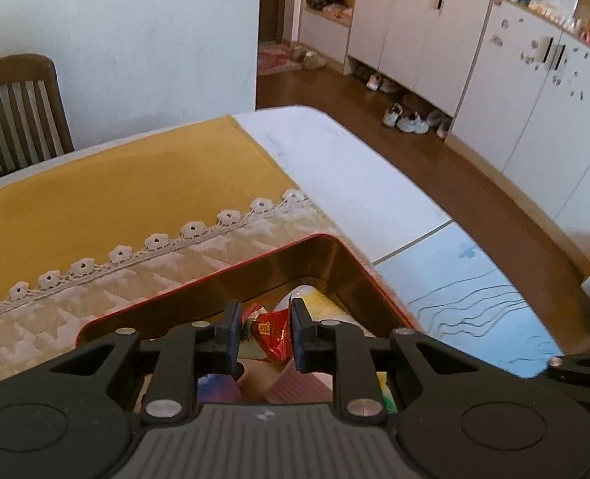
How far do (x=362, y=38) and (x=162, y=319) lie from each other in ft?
7.825

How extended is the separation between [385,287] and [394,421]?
22.8 cm

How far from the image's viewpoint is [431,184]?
1.589 metres

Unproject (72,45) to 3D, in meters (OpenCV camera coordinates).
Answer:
(-0.619, -0.551, 0.699)

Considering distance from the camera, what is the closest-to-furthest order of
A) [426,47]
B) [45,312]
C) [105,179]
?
[45,312]
[105,179]
[426,47]

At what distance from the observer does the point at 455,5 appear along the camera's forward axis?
1362mm

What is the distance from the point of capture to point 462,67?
1533mm

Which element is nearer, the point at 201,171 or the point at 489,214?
the point at 201,171

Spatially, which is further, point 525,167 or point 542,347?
point 525,167

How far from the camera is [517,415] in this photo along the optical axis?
0.052 metres

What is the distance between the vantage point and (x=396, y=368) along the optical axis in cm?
8.9

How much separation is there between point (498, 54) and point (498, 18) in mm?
192

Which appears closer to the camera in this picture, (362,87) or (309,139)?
(309,139)

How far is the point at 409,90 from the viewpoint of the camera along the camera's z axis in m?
2.084

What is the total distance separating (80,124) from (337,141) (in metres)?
0.899

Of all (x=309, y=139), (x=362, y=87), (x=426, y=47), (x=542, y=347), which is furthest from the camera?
(x=362, y=87)

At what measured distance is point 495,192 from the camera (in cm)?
163.3

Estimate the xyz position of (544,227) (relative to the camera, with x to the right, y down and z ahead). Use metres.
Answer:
(1.347, -0.047, 1.474)

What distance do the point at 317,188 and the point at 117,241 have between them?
204 mm

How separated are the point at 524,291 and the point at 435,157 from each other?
885 millimetres

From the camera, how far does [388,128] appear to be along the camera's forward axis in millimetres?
1896

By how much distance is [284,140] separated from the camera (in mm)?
402

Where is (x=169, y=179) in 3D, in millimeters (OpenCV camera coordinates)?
(-128, -62, 332)
